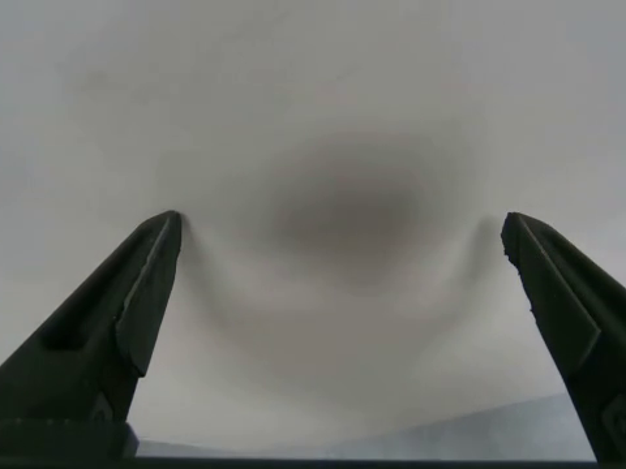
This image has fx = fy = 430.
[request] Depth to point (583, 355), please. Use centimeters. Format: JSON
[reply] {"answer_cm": 9.0}
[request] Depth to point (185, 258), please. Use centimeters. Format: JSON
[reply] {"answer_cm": 16.2}
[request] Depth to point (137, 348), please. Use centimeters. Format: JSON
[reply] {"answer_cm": 9.7}
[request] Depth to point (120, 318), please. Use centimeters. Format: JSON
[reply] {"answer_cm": 9.1}
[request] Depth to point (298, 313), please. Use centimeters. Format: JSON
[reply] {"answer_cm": 20.4}
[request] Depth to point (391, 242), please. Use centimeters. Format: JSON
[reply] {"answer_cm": 16.1}
